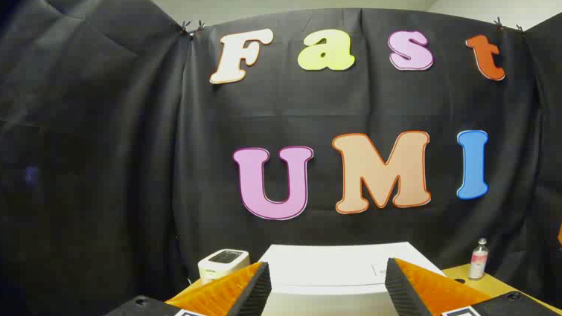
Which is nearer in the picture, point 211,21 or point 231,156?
point 231,156

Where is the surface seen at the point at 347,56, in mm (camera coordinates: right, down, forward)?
(244, -448, 820)

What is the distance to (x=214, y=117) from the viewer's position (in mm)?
904

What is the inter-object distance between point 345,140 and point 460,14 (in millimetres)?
1467

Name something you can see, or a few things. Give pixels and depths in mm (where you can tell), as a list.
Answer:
- little bottle (479, 259): 517 mm
- white microwave oven (331, 304)

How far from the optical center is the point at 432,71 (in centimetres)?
73.1

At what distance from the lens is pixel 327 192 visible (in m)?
0.801

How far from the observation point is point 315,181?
2.662ft

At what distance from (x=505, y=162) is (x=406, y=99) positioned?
498 millimetres

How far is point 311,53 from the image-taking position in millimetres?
849

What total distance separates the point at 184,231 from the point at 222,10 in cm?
166.2

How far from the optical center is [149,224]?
802 mm

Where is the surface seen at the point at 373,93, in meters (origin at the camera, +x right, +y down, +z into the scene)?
(0.328, -0.270, 0.788)

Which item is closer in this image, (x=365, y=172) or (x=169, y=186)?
(x=365, y=172)

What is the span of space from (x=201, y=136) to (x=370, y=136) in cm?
64.0

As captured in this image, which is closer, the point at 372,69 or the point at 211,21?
the point at 372,69

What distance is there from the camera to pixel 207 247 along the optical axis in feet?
2.905

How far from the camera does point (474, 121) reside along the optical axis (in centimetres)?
66.6
